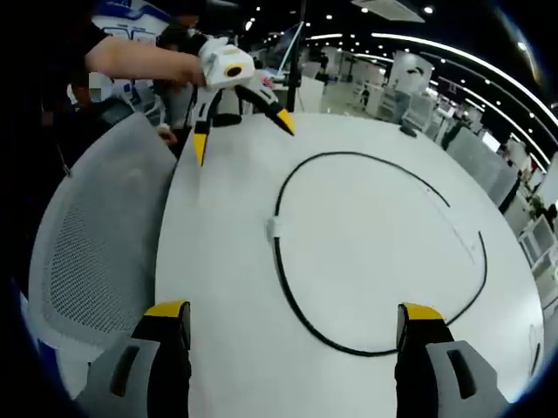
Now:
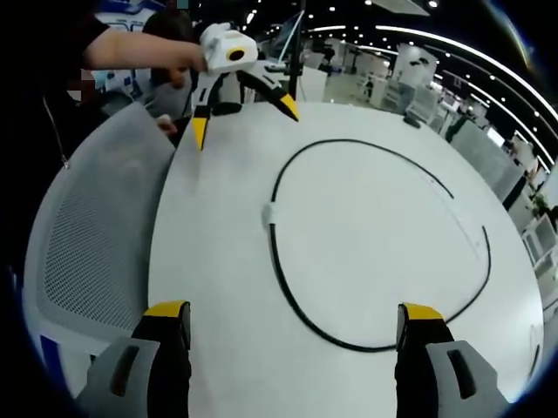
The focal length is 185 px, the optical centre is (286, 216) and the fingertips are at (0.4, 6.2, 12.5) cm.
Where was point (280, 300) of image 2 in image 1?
[283, 307]
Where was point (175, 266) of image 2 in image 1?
[179, 275]
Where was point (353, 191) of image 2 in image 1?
[353, 203]
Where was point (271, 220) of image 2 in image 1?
[275, 233]
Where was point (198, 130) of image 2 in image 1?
[198, 146]
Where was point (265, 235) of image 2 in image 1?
[269, 248]
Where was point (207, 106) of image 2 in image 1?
[207, 121]
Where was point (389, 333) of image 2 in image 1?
[388, 338]
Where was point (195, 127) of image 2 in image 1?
[195, 143]
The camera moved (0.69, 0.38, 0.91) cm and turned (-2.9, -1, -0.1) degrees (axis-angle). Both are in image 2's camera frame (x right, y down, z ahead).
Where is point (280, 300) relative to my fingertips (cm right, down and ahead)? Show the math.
In image 1: (283, 307)
Lens distortion: small
Corrected for the turn = (283, 307) rotated by (2.9, 1, 0.1) degrees = (286, 296)
Parallax in x = 286 - 280 = 6 px, too small to triangulate
Depth by eye ≈ 18.3 cm
Right of the camera ≈ -0.6 cm
Down from the camera ≈ 9.1 cm
Offset = (right, down, depth) - fingertips = (-0.6, 9.1, 18.3) - (0.4, 6.2, 12.5) = (-1.0, 2.9, 5.8) cm
Between the fingers? no
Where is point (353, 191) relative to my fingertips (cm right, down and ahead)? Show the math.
In image 1: (353, 203)
Lens distortion: small
Corrected for the turn = (353, 203) rotated by (2.9, 1, 0.1) degrees = (357, 194)
Parallax in x = 357 - 353 = 4 px, too small to triangulate
Depth by eye ≈ 30.3 cm
Right of the camera ≈ 11.6 cm
Down from the camera ≈ -4.3 cm
Offset = (right, down, depth) - fingertips = (11.6, -4.3, 30.3) - (0.4, 6.2, 12.5) = (11.2, -10.5, 17.8) cm
Between the fingers? no
